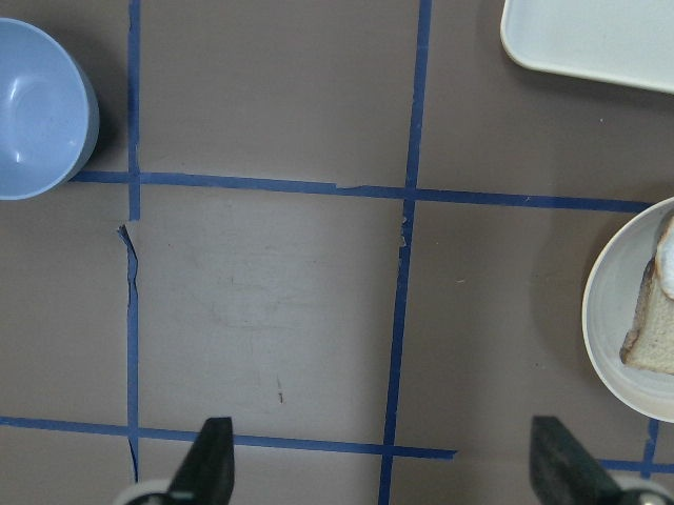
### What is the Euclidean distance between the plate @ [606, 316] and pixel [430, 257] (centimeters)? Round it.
16 cm

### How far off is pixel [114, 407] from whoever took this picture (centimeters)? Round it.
46 cm

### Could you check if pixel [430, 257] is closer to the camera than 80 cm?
yes

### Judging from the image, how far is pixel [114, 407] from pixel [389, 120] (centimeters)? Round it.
36 cm

